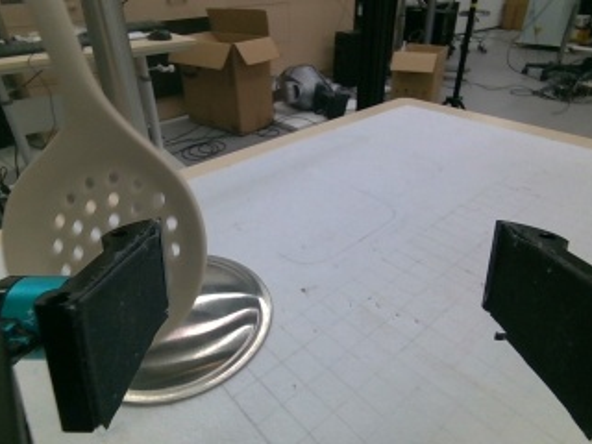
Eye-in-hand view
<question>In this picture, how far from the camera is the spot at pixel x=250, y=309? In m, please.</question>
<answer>approx. 0.302 meters</answer>
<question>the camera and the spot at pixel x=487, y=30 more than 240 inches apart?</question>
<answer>nope</answer>
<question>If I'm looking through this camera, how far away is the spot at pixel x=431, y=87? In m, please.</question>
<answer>approx. 2.721 meters</answer>
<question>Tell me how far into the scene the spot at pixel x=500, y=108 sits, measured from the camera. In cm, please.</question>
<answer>approx. 282.8 centimeters</answer>
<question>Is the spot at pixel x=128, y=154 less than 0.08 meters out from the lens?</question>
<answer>nope</answer>
